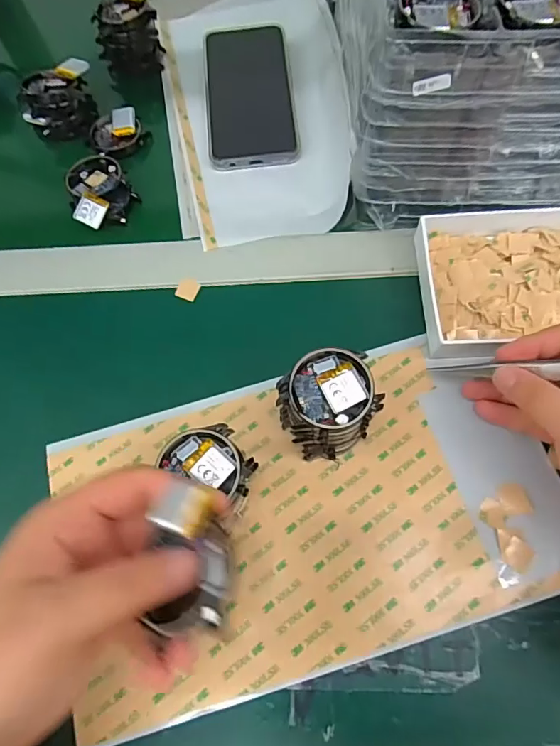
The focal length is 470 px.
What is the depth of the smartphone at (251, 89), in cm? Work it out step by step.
Edge pixels: (241, 29), (254, 166)
Actual size across the line of sight ≈ 12.5 cm
Apparent size = √((254 - 241)² + (166 - 29)²) = 138 px
Distance = focal length × actual size / apparent size = 470 × 12.5 / 138 = 42.6 cm
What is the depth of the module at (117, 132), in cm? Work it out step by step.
Edge pixels: (94, 148), (139, 121)
Actual size across the line of sight ≈ 4.7 cm
Apparent size = √((139 - 94)² + (148 - 121)²) = 52 px
Distance = focal length × actual size / apparent size = 470 × 4.7 / 52 = 42.5 cm
